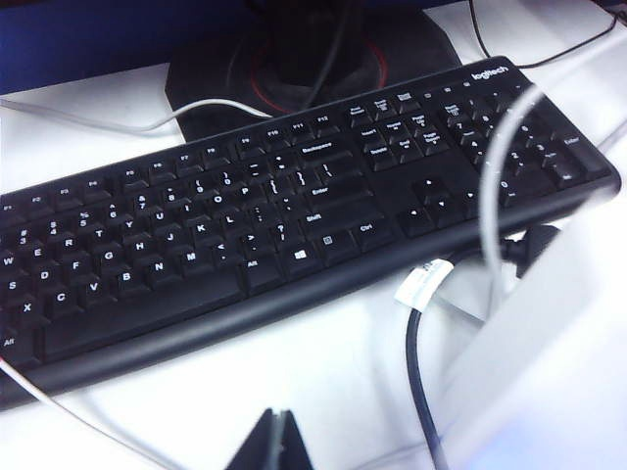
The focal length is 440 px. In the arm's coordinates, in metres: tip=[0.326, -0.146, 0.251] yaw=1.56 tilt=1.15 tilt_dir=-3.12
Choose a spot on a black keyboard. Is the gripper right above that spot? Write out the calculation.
Black keyboard: at (274, 225)
Where the gripper would land: below the picture
Gap right in the picture ≈ -0.030 m
Gap up in the picture ≈ 0.144 m
Picture right, in the arm's axes = (cos(yaw), sin(yaw)) = (cos(1.56), sin(1.56)) = (0.011, 1.000)
Picture up, in the arm's axes = (-sin(yaw), cos(yaw)) = (-1.000, 0.011)
Move = gap right × picture right + gap up × picture up = -0.030 × (0.011, 1.000) + 0.144 × (-1.000, 0.011) = (-0.144, -0.028) m
Target = tip + move = (0.326, -0.146) + (-0.144, -0.028) = (0.182, -0.174) m
Length of the move = √((-0.144)² + (-0.028)²) = 0.147 m
Lined up (within 0.02 m)? 0.147 ≥ 0.02, so no
